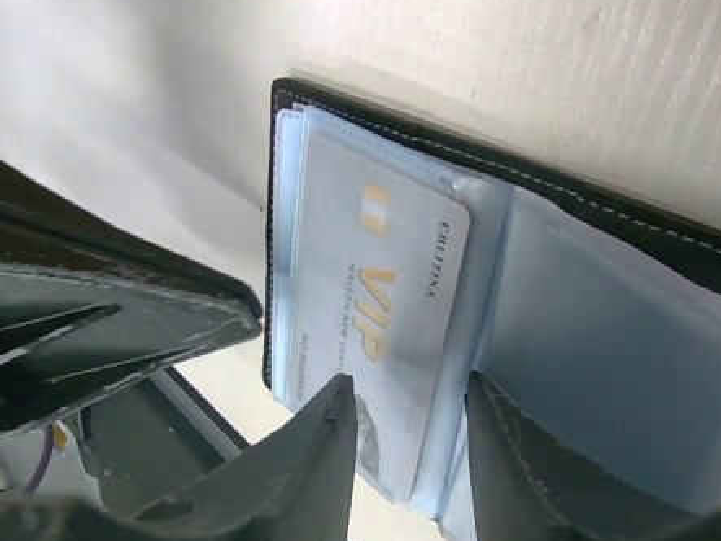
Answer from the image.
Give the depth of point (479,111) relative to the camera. 13.7 cm
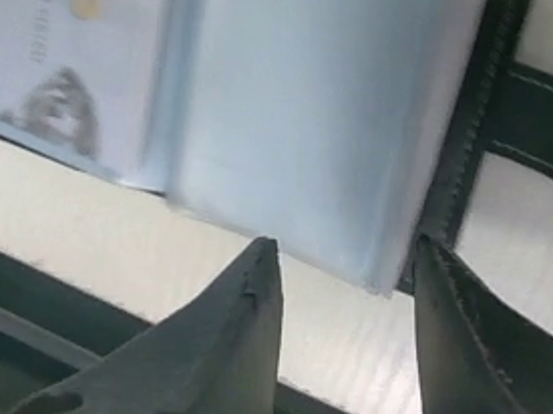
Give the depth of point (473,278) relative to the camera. 11.7 cm
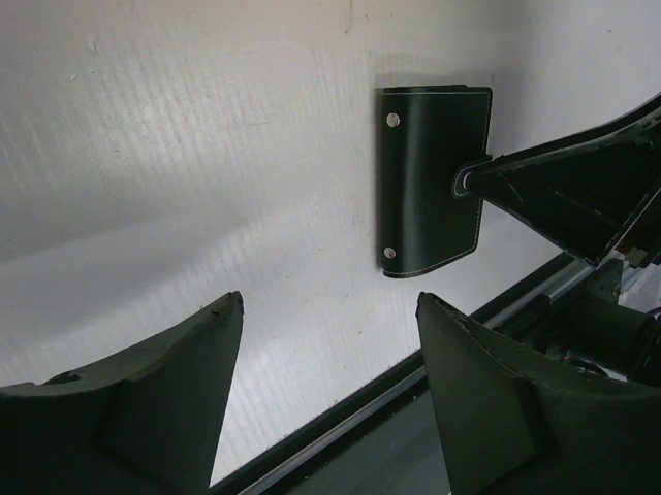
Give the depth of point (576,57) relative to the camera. 30.9 cm
